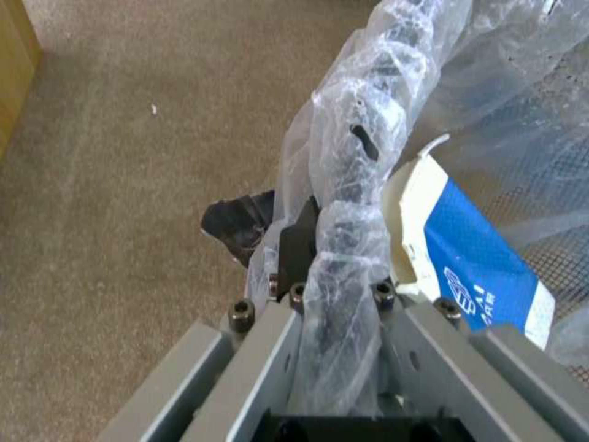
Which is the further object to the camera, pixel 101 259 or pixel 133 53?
pixel 133 53

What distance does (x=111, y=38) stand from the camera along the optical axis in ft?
1.785

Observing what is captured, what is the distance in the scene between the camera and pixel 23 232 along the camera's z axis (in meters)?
0.365

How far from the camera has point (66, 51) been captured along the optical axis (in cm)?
51.0

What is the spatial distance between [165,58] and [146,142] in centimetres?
16.4

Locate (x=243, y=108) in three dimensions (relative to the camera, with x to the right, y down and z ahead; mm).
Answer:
(-85, -146, 526)

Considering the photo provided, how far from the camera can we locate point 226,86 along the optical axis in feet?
1.783

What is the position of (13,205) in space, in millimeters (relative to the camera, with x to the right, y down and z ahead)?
(-353, -12, 378)

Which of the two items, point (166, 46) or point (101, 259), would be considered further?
point (166, 46)

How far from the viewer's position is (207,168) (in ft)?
1.487

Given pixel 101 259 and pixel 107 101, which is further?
pixel 107 101

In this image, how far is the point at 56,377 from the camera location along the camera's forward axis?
1.004 feet

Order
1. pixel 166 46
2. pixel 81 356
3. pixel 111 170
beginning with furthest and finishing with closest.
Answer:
pixel 166 46, pixel 111 170, pixel 81 356

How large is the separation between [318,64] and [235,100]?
0.201 metres

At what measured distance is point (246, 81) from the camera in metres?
0.559

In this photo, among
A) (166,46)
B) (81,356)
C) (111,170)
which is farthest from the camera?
(166,46)

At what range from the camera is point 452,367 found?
0.226 ft

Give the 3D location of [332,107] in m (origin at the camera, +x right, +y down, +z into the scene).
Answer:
(0.016, -0.034, 0.120)

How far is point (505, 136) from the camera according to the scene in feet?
0.651

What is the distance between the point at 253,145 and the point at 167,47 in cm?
23.8

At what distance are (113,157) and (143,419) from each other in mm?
446

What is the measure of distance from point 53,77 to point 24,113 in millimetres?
69

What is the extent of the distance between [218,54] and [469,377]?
0.606 m
